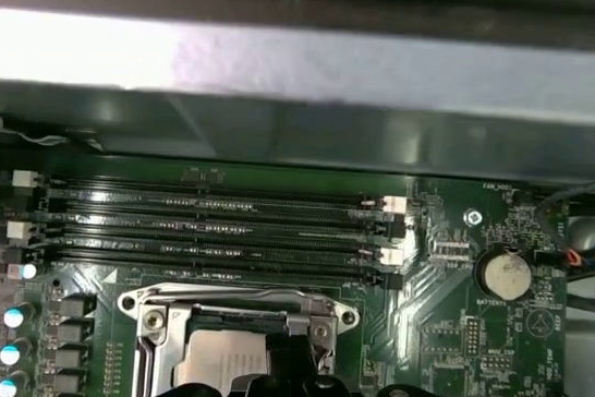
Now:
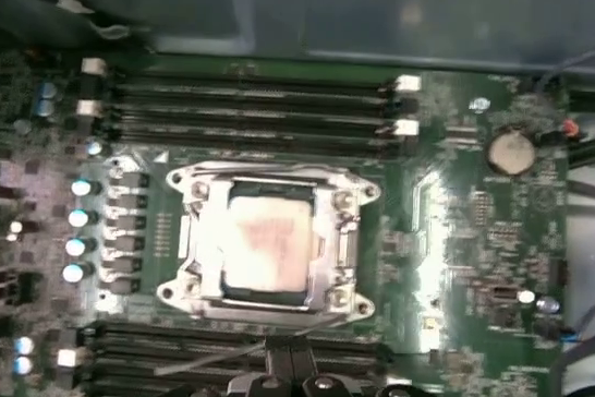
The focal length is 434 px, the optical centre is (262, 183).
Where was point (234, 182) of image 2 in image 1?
[193, 312]
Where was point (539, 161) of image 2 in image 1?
[536, 282]
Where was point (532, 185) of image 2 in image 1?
[527, 309]
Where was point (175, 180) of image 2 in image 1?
[127, 305]
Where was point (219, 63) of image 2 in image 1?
[177, 167]
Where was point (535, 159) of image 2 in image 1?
[532, 281]
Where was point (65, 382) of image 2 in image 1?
out of view
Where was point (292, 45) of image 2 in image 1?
[261, 155]
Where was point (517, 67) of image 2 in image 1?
[514, 177]
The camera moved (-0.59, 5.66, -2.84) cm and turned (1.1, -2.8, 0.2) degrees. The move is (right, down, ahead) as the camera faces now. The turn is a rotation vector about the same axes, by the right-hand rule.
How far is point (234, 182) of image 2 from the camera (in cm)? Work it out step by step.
Match in image 1: (193, 312)
Lens distortion: small
With the camera's turn undone = (193, 312) rotated by (-1.1, 2.8, -0.2) degrees = (215, 320)
Parallax in y = 320 - 182 = 138 px
Pixels from centre = 320 - 183 = 137 px
Depth = (focal length · move down - pixels from centre · move ahead) / parallax = (434 · 5.66 - 137 · (-2.84)) / 138 = (2456.44 - (-389.08)) / 138 = 2845.52 / 138 = 20.6 cm
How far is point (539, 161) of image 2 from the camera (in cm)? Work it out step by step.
Match in image 1: (536, 282)
Lens distortion: small
With the camera's turn undone = (536, 282) rotated by (-1.1, 2.8, -0.2) degrees = (568, 293)
Parallax in y = 293 - 161 = 132 px
Pixels from centre = 293 - 183 = 110 px
Depth = (focal length · move down - pixels from centre · move ahead) / parallax = (434 · 5.66 - 110 · (-2.84)) / 132 = (2456.44 - (-312.4)) / 132 = 2768.84 / 132 = 21.0 cm
